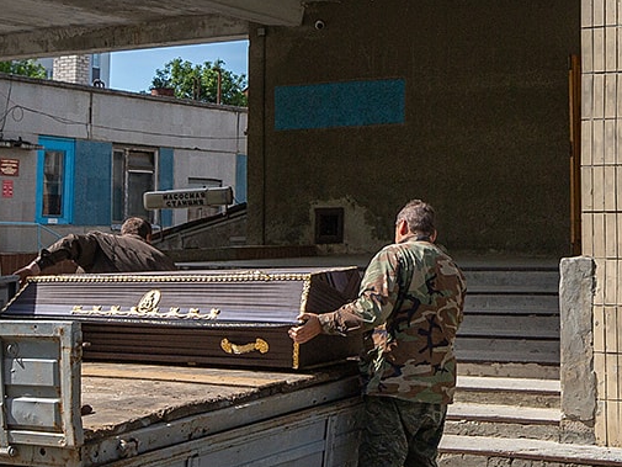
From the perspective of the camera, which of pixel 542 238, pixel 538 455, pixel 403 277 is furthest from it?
pixel 542 238

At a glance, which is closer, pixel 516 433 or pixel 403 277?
pixel 403 277

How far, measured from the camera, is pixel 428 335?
590 cm

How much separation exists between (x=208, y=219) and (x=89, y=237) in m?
11.8

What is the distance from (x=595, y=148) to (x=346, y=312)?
9.02 feet

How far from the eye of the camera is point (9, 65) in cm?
5489

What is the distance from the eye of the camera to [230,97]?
2266 inches

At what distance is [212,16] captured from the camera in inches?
593

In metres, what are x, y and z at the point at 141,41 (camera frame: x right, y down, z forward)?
(-2.02, -2.28, 15.51)

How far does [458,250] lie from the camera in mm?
14100

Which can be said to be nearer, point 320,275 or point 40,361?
point 40,361

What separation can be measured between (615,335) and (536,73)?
637 centimetres

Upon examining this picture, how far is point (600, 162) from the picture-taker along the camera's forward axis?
7813 millimetres

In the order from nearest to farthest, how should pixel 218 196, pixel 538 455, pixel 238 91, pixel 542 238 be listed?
1. pixel 538 455
2. pixel 542 238
3. pixel 218 196
4. pixel 238 91

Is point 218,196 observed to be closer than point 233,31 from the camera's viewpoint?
No

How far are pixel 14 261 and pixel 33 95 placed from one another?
13.6 m

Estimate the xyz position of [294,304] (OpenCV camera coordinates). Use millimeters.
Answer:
(-74, 319, 5889)

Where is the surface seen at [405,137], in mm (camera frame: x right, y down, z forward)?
(1022, -1043, 14409)

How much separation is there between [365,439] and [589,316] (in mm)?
2397

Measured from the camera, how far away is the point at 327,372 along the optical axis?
19.3 feet

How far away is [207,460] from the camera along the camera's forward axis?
16.1 feet

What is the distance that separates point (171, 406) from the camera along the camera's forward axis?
4.81 m

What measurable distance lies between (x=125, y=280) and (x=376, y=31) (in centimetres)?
857
